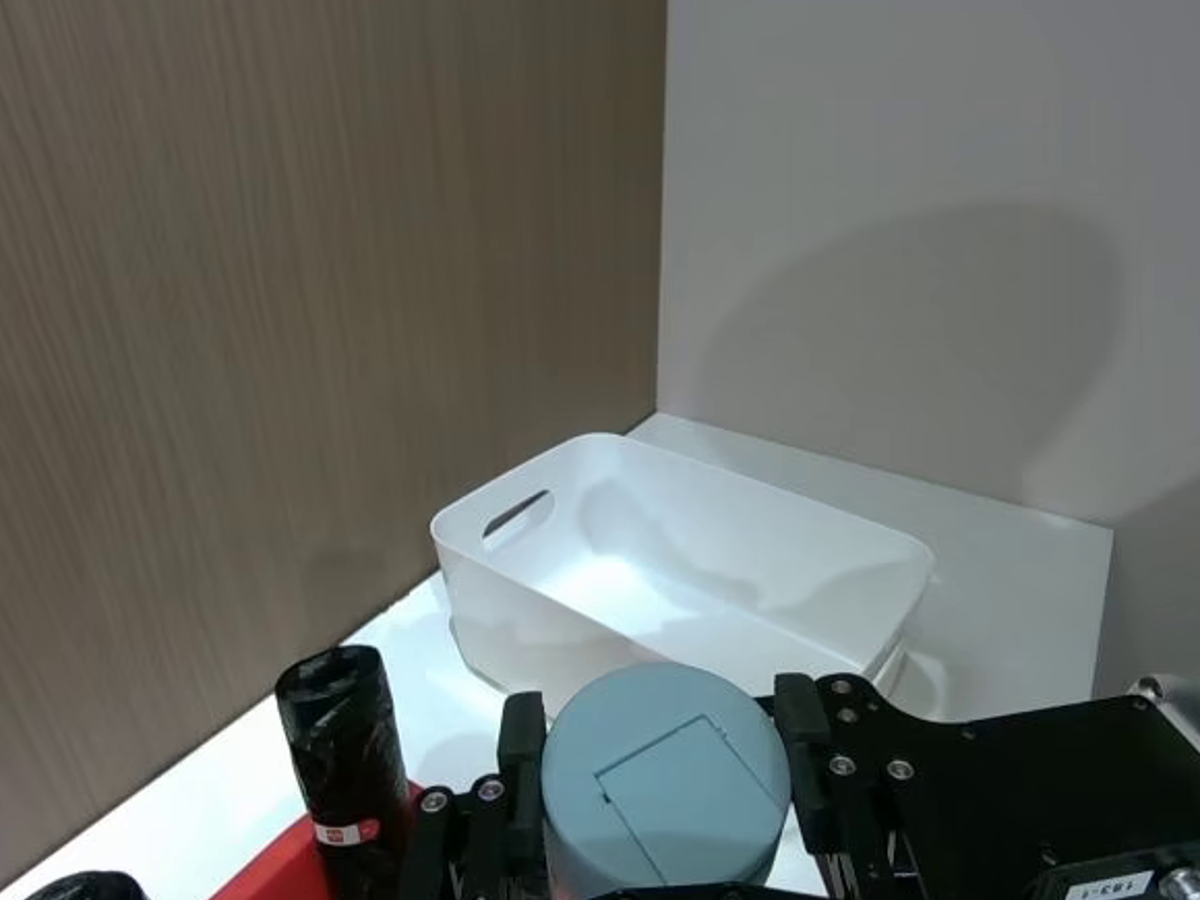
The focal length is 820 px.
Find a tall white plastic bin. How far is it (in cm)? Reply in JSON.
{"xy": [617, 551], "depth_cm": 70.4}
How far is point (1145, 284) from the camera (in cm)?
66.5
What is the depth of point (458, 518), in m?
0.58
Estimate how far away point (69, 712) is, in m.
0.45
